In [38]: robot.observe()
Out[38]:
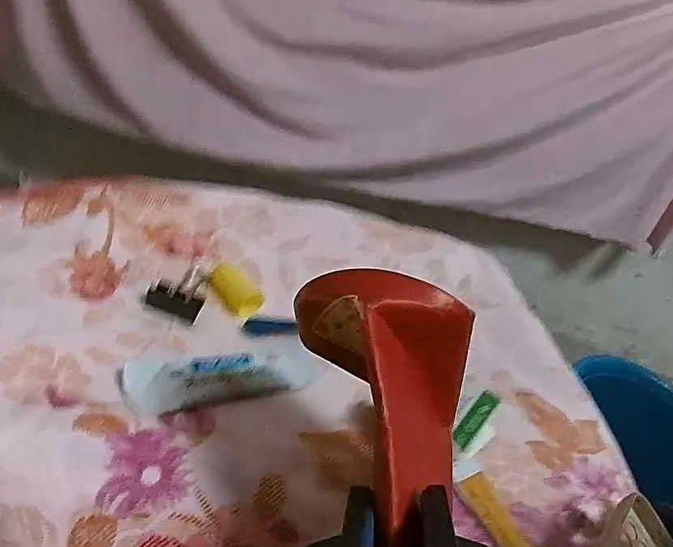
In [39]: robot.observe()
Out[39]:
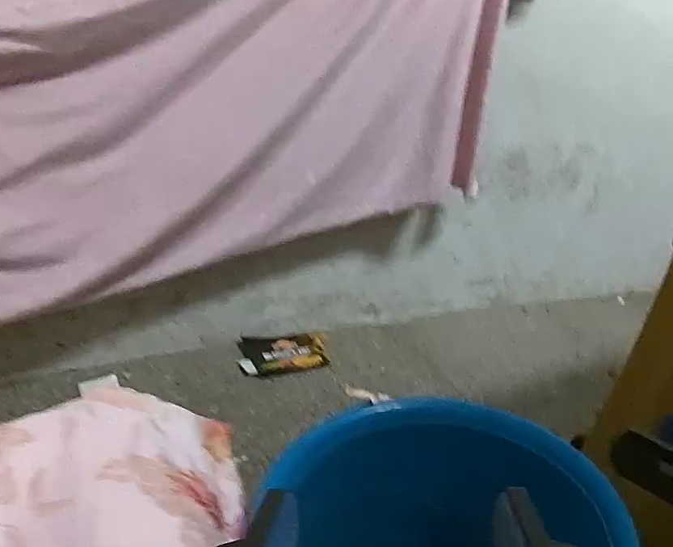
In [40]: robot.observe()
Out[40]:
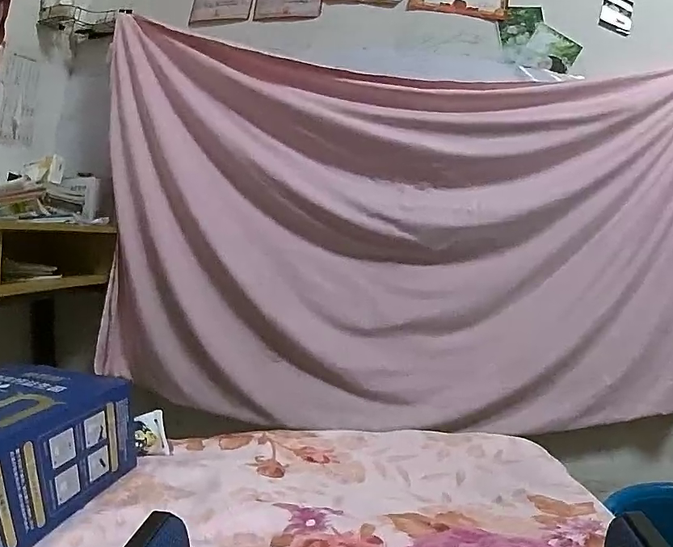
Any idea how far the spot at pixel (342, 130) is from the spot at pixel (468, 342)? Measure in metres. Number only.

0.609

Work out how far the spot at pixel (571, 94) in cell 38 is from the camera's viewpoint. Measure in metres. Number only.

0.952

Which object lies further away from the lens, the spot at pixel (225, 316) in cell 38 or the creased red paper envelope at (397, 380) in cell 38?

spot at pixel (225, 316) in cell 38

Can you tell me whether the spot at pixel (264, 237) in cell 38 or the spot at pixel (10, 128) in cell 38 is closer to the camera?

spot at pixel (264, 237) in cell 38

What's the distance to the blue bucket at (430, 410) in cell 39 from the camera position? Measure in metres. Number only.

0.379

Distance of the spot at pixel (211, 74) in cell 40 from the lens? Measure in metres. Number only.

1.228

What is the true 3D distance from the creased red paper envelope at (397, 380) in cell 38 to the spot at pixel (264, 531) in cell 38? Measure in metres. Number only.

0.062

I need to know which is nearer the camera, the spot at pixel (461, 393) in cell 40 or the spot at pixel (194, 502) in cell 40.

spot at pixel (194, 502) in cell 40

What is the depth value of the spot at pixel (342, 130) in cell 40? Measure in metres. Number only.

1.203

